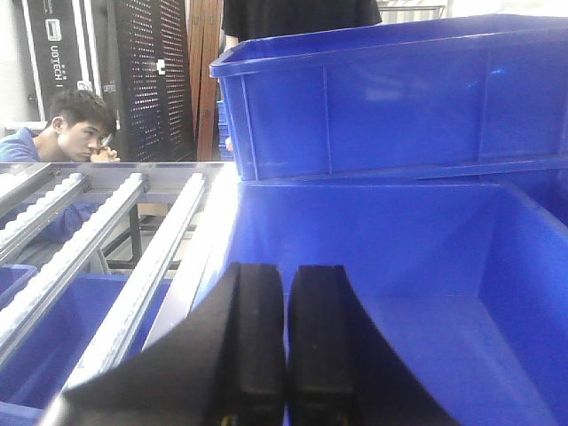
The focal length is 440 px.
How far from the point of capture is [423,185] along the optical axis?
0.56 m

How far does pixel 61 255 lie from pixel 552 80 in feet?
2.47

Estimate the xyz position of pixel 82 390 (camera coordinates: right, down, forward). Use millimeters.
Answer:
(-28, 29, 65)

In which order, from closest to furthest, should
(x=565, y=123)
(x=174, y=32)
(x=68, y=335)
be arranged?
1. (x=565, y=123)
2. (x=68, y=335)
3. (x=174, y=32)

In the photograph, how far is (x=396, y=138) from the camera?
56.1cm

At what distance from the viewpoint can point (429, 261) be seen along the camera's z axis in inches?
23.30

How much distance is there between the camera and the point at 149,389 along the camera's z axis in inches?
2.61

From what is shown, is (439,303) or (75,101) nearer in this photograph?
(439,303)

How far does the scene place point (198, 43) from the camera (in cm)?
263.4

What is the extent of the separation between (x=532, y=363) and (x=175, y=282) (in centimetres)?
39.3

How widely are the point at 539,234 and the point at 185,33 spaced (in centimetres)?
249.5

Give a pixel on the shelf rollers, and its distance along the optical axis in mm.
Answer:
(136,289), 648 mm

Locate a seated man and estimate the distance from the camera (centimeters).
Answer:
(76, 133), 144.1 centimeters

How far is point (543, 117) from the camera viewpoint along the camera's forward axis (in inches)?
21.60

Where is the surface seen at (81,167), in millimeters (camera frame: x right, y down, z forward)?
(-451, -58, 1047)

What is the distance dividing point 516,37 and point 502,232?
0.23m

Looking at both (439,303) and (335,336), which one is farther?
(439,303)

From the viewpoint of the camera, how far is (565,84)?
0.53m

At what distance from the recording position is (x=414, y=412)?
0.224 ft
